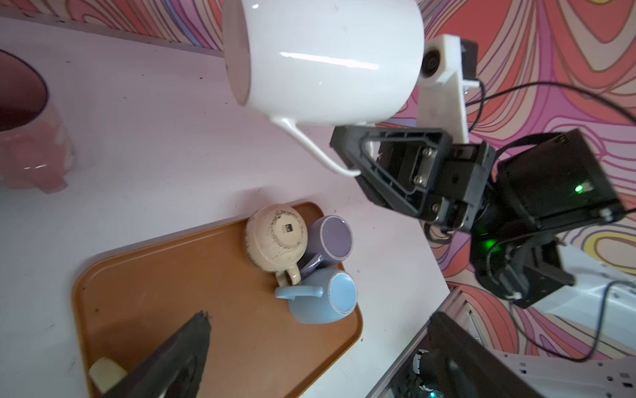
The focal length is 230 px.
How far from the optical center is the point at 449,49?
19.1 centimetres

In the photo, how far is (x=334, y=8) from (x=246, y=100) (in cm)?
6.0

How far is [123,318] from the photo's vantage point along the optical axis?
28.0 cm

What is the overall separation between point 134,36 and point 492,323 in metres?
1.068

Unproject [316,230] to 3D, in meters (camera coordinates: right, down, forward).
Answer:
(-0.002, 0.049, 0.388)

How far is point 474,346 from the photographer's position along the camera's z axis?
0.240 ft

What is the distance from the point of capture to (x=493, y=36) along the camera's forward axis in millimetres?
554

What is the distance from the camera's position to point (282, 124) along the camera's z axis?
13.3cm

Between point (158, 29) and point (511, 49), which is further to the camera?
point (511, 49)

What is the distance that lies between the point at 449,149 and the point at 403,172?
0.131ft

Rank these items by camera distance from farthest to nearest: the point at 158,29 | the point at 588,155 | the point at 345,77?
the point at 158,29
the point at 588,155
the point at 345,77

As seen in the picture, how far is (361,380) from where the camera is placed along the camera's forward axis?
16.89 inches

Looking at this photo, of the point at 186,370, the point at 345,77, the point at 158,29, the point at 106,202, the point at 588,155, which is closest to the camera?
the point at 186,370

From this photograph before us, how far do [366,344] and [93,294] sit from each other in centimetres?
44.0

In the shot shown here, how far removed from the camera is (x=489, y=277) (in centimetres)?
24.0

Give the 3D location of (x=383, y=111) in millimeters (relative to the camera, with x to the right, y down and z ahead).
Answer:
(43, -54, 149)

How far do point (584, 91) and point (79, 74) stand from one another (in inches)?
35.53

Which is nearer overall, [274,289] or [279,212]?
[279,212]

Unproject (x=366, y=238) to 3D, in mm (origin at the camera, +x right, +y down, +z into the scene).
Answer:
(118, 88, 561)

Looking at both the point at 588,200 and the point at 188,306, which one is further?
the point at 188,306

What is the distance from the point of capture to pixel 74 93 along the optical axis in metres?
0.329

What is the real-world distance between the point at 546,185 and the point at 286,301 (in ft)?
1.197

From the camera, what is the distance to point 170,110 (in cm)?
39.8
